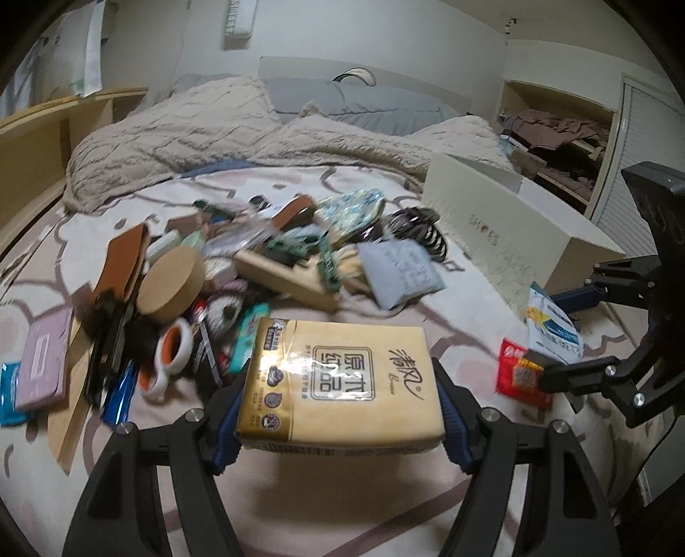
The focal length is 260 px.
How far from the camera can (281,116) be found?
27.94 inches

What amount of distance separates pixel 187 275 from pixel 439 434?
0.17 meters

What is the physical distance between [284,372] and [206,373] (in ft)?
0.30

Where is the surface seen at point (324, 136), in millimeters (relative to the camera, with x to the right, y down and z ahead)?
(-35, -368, 540)

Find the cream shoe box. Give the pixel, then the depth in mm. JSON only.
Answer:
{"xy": [505, 231], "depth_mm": 256}

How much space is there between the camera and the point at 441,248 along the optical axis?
311 millimetres

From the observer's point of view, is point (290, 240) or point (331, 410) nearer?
point (331, 410)

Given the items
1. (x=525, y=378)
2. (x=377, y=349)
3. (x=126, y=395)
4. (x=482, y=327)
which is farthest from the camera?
(x=482, y=327)

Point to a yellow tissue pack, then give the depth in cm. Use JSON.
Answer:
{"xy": [342, 381], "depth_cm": 8.4}

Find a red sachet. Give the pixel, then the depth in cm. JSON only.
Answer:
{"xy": [519, 377], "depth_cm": 17.5}

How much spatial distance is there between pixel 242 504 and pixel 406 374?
112 mm

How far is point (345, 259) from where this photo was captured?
0.796 feet

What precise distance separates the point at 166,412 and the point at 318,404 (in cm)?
12.4

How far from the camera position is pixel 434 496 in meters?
0.11

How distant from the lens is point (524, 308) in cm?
23.5

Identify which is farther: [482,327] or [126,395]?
[482,327]

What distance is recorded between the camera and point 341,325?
9.9 cm

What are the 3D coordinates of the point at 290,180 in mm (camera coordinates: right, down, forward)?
(-87, -203, 439)

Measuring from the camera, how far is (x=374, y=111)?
0.77m

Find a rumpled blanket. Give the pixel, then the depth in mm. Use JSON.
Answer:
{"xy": [213, 128], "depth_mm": 517}

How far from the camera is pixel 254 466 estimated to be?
0.386 feet
